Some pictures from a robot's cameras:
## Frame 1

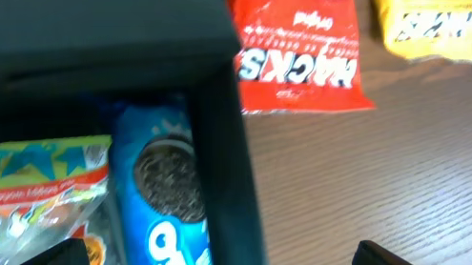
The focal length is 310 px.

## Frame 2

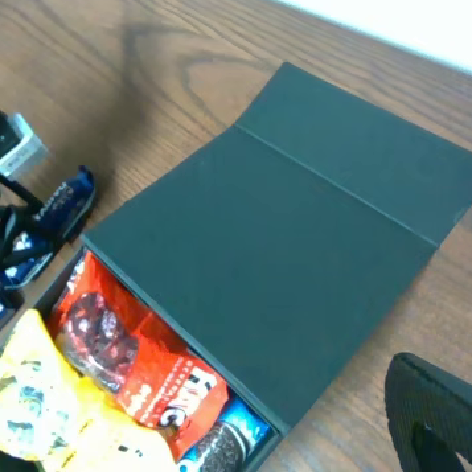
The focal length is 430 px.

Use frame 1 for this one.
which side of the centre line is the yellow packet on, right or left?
right
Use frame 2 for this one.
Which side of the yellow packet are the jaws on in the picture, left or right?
right
